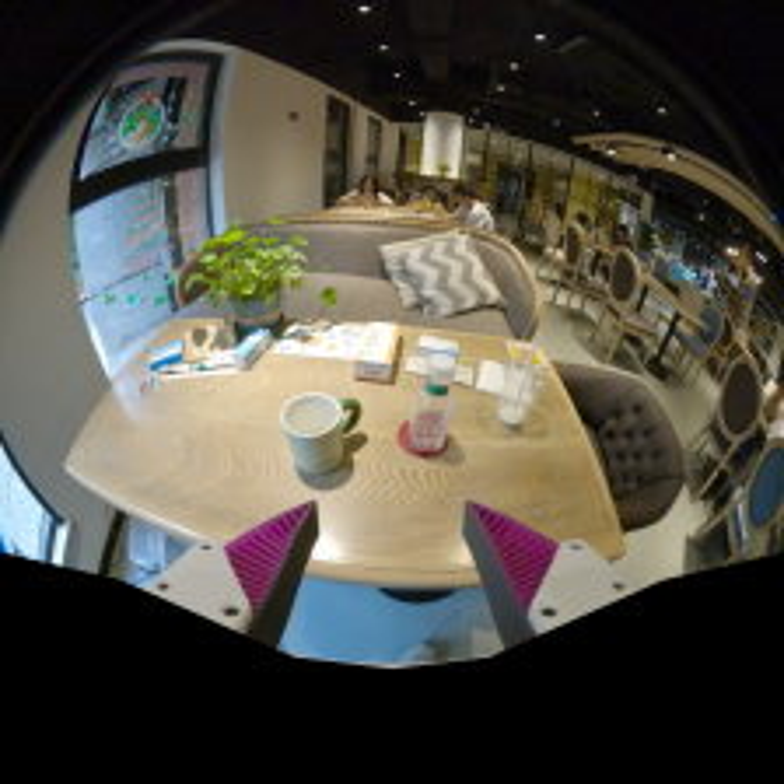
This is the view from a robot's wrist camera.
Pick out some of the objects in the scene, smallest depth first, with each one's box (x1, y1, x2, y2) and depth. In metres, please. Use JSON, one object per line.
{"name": "clear plastic bottle", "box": [410, 354, 455, 452], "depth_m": 0.445}
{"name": "white mug", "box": [280, 392, 360, 476], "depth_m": 0.477}
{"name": "clear drinking glass", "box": [497, 360, 550, 427], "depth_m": 0.490}
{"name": "green potted plant", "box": [186, 220, 308, 340], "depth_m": 0.603}
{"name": "blue box", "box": [150, 340, 186, 371], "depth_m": 0.628}
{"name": "blue box", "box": [231, 329, 273, 371], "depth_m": 0.651}
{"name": "gray tufted chair", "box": [553, 364, 686, 532], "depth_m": 0.772}
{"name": "gray chevron pillow", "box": [399, 234, 508, 318], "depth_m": 1.314}
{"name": "gray sofa", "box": [178, 210, 542, 340], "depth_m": 1.542}
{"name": "wooden chair", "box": [588, 248, 658, 371], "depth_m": 1.749}
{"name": "wooden chair", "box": [556, 228, 609, 318], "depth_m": 2.415}
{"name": "white cylindrical lamp", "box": [420, 112, 466, 178], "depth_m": 3.766}

